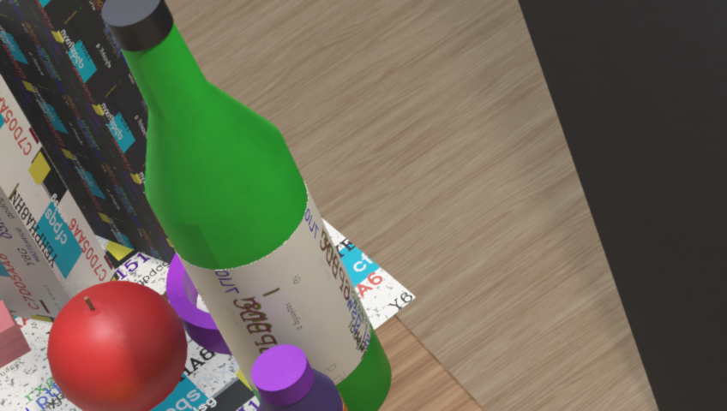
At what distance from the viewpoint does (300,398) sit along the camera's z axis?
1129 millimetres

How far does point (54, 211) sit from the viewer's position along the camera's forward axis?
4.237 feet

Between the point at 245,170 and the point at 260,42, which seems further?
the point at 260,42

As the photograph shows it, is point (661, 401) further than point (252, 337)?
Yes

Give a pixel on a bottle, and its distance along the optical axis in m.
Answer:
(243,216), 1.093 m

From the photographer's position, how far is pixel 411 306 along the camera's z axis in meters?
2.521

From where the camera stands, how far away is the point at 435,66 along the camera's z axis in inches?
109.59

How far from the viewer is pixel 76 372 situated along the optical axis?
1230 millimetres

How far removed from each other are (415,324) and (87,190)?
3.898ft

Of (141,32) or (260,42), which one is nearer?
(141,32)

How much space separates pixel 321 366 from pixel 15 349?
0.798 feet

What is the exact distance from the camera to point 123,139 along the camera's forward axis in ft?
4.150

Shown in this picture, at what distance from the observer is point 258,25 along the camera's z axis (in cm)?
294.6

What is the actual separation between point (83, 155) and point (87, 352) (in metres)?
0.138

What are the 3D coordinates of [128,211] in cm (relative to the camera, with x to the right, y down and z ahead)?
(-14.2, 0.4, 132.9)

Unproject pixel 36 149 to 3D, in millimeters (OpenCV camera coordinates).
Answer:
(-189, -32, 1270)

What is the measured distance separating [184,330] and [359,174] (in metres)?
1.437

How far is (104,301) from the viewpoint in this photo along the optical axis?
1.240 metres
